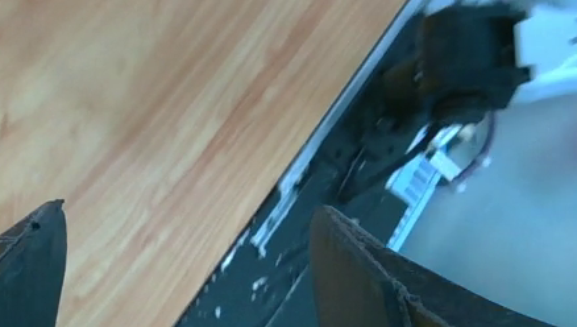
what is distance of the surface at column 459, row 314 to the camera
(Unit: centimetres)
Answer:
8.7 centimetres
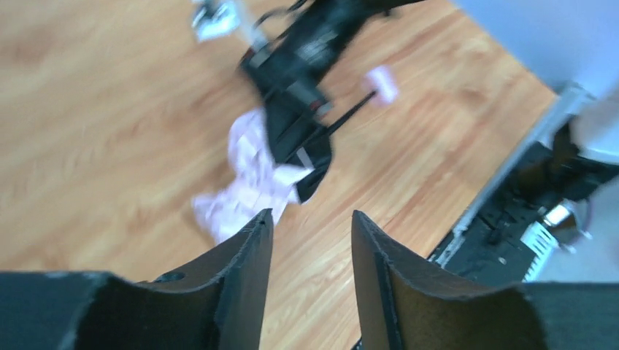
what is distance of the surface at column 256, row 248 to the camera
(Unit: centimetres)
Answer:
10.5 centimetres
